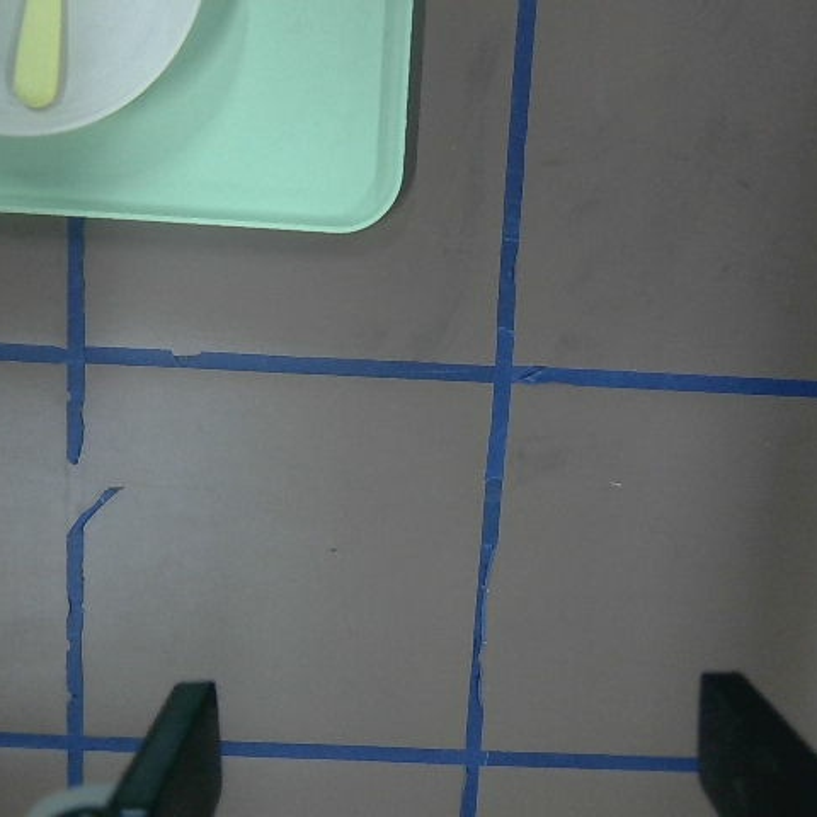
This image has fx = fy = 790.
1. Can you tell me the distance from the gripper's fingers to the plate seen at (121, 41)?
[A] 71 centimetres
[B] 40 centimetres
[B]
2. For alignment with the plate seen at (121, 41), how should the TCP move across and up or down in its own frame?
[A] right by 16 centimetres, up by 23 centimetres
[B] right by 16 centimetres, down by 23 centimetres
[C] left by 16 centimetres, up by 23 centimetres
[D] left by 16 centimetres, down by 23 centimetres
[C]
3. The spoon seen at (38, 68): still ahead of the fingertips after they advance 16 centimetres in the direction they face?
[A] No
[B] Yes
[B]
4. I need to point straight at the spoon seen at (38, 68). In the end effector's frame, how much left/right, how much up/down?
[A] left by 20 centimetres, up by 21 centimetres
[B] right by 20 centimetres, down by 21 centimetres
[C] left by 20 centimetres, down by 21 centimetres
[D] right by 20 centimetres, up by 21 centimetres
[A]
